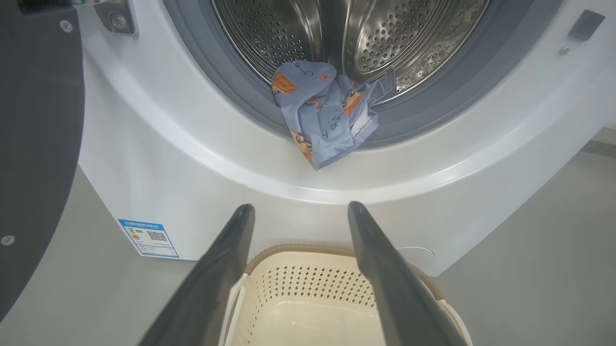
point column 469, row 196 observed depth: 0.29 m.
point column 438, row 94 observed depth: 0.24 m.
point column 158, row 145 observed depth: 0.24 m.
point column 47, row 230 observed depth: 0.16 m.
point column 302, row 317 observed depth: 0.39 m.
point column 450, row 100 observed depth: 0.23 m.
